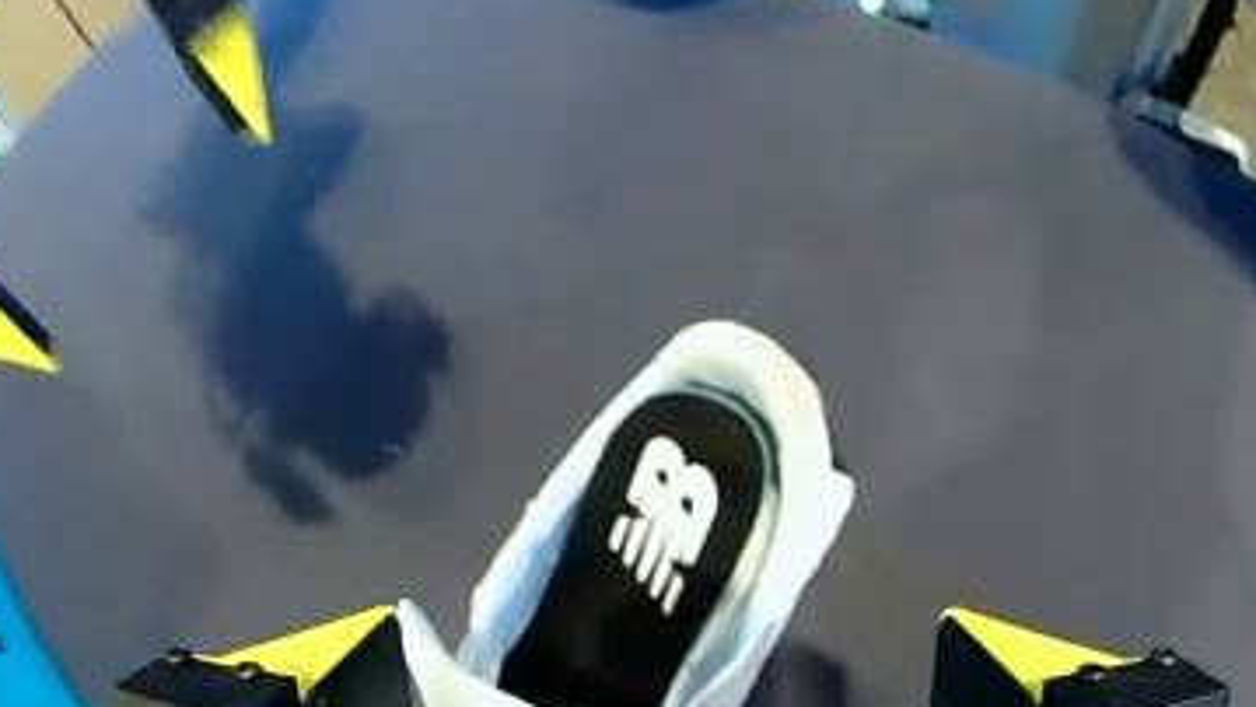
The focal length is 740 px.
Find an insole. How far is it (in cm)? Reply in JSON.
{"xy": [673, 491], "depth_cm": 24.4}
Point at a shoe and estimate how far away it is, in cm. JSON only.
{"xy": [634, 603], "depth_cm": 25.1}
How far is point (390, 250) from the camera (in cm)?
40.6
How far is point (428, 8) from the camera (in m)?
0.521
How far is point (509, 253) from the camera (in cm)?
39.4
